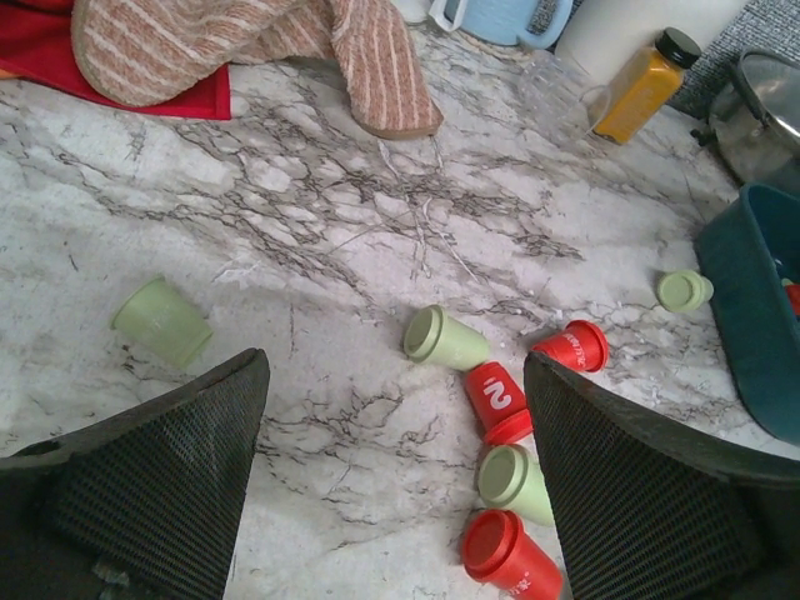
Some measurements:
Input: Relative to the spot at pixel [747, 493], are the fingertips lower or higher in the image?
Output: higher
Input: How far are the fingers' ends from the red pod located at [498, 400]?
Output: 5.5 in
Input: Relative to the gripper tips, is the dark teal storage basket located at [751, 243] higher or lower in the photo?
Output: higher
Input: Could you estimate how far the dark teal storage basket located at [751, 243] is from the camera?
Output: 16.4 in
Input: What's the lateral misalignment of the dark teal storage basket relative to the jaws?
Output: right 12.2 in
